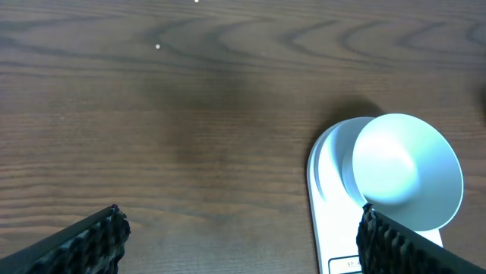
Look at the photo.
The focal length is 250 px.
[INFO] the scale at x=336, y=211 distance from fingertips: 0.220 m
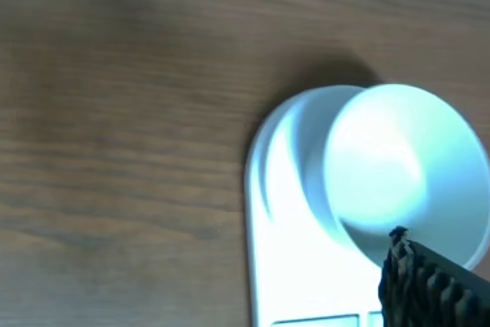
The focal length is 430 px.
[INFO] the bowl at x=397, y=166 distance from fingertips: 0.263 m
